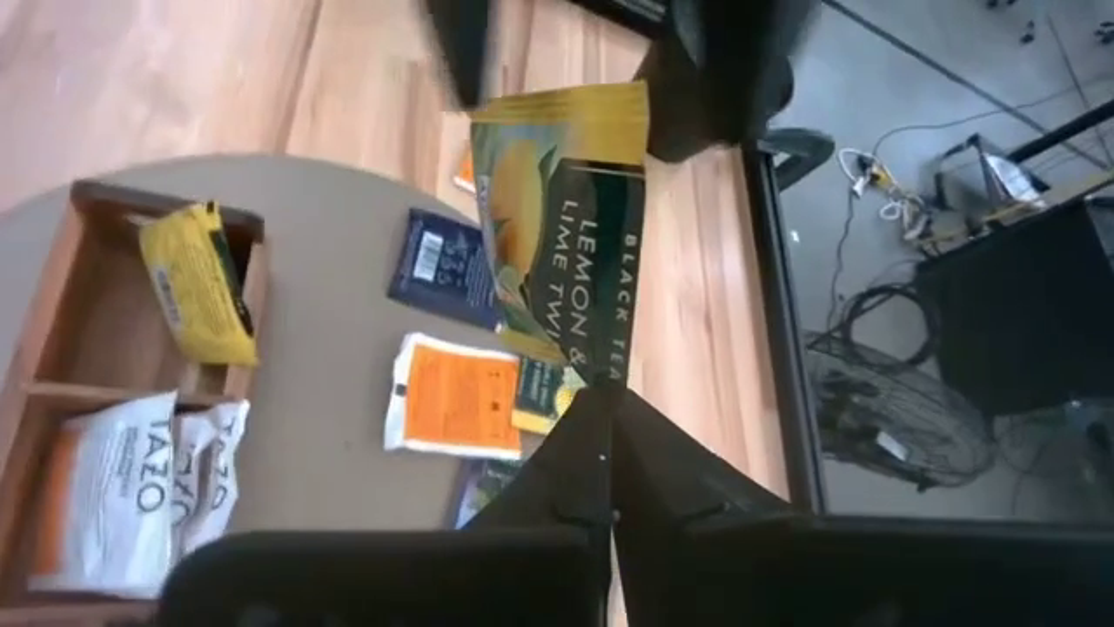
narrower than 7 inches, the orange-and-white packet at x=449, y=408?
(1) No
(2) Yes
2
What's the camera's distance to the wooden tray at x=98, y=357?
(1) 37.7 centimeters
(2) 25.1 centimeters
2
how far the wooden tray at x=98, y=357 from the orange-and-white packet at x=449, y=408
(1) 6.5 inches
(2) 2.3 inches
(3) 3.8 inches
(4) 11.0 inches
1
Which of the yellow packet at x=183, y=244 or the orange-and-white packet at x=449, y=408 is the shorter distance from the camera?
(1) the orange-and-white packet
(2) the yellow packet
2
